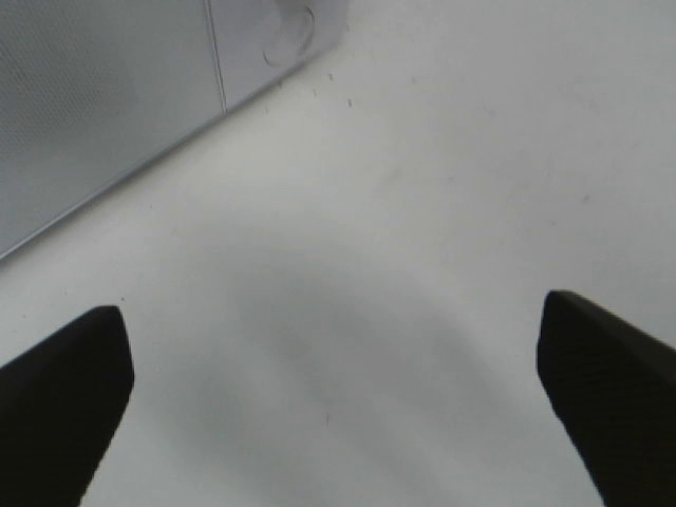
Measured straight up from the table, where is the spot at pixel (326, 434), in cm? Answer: Its height is 0.0 centimeters.
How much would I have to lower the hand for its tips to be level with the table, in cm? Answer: The tips are 14.6 centimeters up.
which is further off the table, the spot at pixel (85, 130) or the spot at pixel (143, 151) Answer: The spot at pixel (85, 130) is higher.
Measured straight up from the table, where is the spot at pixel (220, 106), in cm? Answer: It's 1.6 centimeters up.
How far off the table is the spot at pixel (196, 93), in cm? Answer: It's 3.8 centimeters up.
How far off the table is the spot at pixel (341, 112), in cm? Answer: Its height is 0.0 centimeters.
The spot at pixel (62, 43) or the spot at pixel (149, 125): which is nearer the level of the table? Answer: The spot at pixel (149, 125) is lower.
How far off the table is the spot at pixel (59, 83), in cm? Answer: Its height is 9.1 centimeters.
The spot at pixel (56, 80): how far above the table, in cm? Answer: Its height is 9.2 centimeters.
